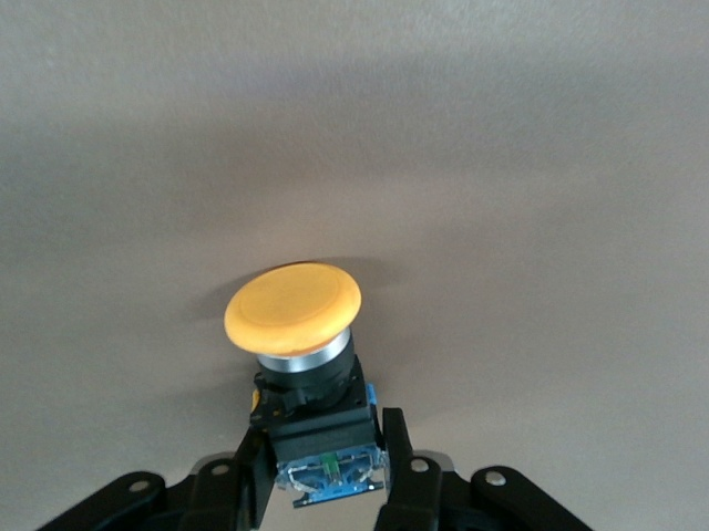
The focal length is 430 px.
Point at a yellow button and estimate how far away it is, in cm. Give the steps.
Location: (291, 310)
Opposite edges: (226, 309), (358, 309)
Size in the image = 358 − 226 = 132 px
Real size ≈ 3.7 cm
Depth = focal length × real size ÷ size in the image = 430 × 3.7 ÷ 132 = 12.1 cm
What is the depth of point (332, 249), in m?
0.14
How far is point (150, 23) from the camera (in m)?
0.10
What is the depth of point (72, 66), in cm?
10.3
